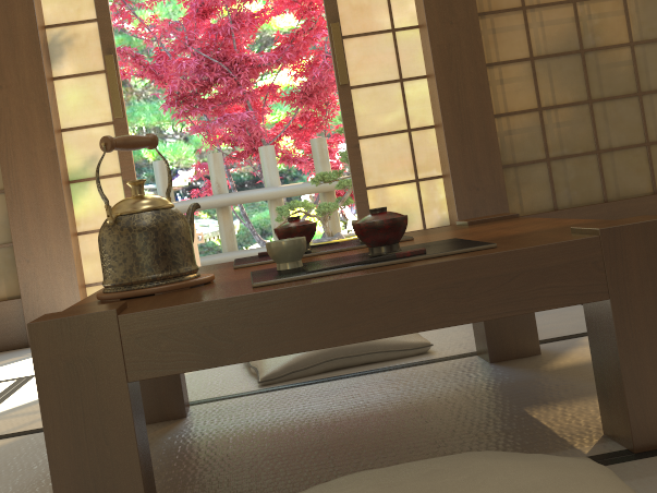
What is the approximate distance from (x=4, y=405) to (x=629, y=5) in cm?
346

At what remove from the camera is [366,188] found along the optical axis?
4.73m

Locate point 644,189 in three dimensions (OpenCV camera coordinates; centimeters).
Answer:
(156, -28, 475)

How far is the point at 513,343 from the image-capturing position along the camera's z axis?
7.80 ft

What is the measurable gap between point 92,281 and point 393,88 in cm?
173

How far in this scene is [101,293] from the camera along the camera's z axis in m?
1.76

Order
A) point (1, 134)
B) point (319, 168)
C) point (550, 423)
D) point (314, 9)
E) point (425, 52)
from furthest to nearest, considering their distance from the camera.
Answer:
point (314, 9)
point (319, 168)
point (425, 52)
point (1, 134)
point (550, 423)

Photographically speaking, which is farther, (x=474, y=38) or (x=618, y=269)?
(x=474, y=38)

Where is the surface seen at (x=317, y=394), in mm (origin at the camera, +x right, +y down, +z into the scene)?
(-26, 352, 2337)

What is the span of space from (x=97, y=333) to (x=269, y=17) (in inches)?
309

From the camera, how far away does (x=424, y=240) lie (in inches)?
80.6

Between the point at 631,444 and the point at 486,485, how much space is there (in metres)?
0.41

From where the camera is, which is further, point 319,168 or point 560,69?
point 319,168

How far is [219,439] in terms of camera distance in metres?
2.04

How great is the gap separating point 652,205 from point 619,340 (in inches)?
135

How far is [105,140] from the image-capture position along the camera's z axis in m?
1.74

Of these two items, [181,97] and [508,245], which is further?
[181,97]

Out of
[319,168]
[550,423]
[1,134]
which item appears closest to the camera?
[550,423]

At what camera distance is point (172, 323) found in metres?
1.44

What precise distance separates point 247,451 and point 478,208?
9.43 ft

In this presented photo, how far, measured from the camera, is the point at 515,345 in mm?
2377

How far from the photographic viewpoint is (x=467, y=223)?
7.72 feet

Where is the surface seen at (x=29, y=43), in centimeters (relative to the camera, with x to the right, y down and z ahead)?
(-136, -93, 437)
